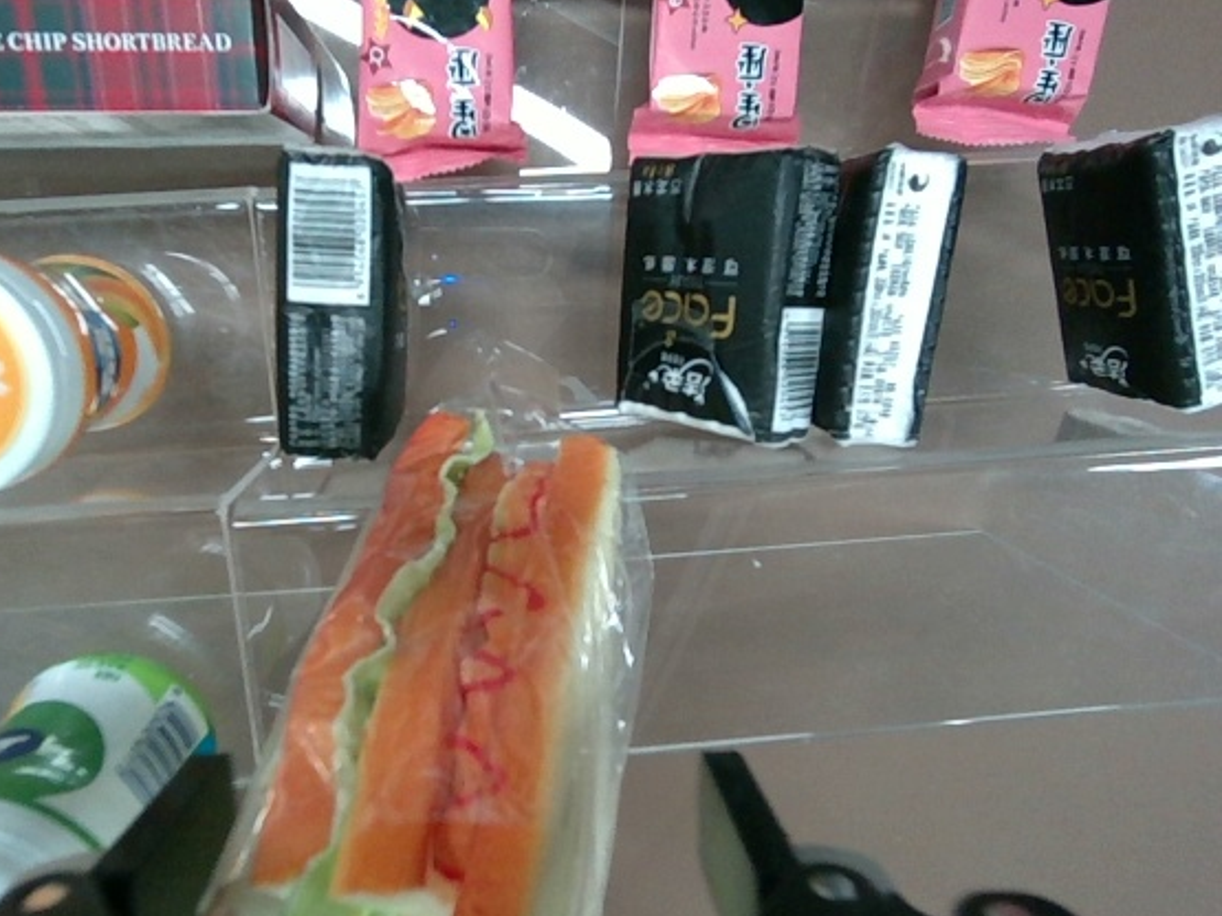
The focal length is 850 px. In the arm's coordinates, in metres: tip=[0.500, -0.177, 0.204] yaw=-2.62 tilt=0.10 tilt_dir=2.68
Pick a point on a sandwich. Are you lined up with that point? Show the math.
Sandwich: pixel (452, 692)
Where the gripper would land: (473, 766)
Error right in the picture ~ -0.002 m
Error up in the picture ~ 0.022 m
Picture right, in the arm's axes = (cos(yaw), sin(yaw)) = (cos(-2.62), sin(-2.62)) = (-0.867, -0.498)
Picture up, in the arm's axes = (-sin(yaw), cos(yaw)) = (0.498, -0.867)
Move = error right * picture right + error up * picture up = -0.002 * (-0.867, -0.498) + 0.022 * (0.498, -0.867) = (0.013, -0.018) m
Target = tip + move = (0.500, -0.177) + (0.013, -0.018) = (0.513, -0.195) m
Length of the move = sqrt(0.013**2 + (-0.018)**2) = 0.022 m
Lined up (within 0.02 m)? 0.022 >= 0.02, so no
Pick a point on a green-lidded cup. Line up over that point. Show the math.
Green-lidded cup: pixel (34, 793)
Where the gripper would land: (473, 766)
Error right in the picture ~ -0.080 m
Error up in the picture ~ -0.003 m
Picture right, in the arm's axes = (cos(yaw), sin(yaw)) = (cos(-2.62), sin(-2.62)) = (-0.867, -0.498)
Picture up, in the arm's axes = (-sin(yaw), cos(yaw)) = (0.498, -0.867)
Move = error right * picture right + error up * picture up = -0.080 * (-0.867, -0.498) + (-0.003) * (0.498, -0.867) = (0.068, 0.042) m
Target = tip + move = (0.500, -0.177) + (0.068, 0.042) = (0.568, -0.135) m
Length of the move = sqrt(0.068**2 + 0.042**2) = 0.080 m
Lined up before moving (within 0.02 m)? 0.080 >= 0.02, so no
